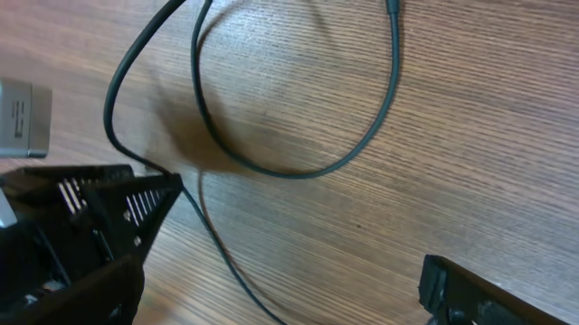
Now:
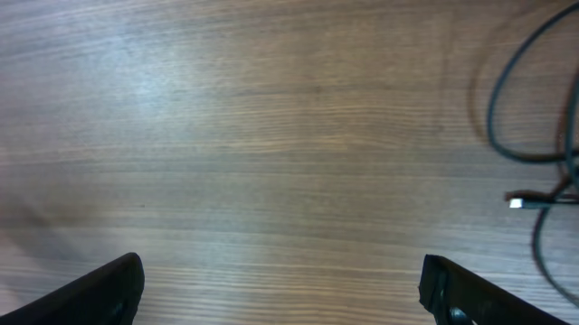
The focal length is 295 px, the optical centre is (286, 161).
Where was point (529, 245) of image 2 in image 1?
out of view
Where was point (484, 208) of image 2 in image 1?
out of view
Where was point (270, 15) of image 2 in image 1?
out of view
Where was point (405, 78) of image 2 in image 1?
out of view
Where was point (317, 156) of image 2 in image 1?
out of view
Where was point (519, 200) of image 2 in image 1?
out of view
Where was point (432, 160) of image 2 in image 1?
out of view
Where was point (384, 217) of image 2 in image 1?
out of view
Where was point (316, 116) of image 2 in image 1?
out of view
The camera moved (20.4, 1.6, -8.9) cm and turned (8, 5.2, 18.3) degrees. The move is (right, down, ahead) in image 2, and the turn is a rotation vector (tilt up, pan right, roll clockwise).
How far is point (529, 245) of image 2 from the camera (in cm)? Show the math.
In image 1: out of view, so can't triangulate
Depth ≈ 25.0 cm
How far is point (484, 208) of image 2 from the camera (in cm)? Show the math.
In image 1: out of view, so can't triangulate
Depth ≈ 24.8 cm
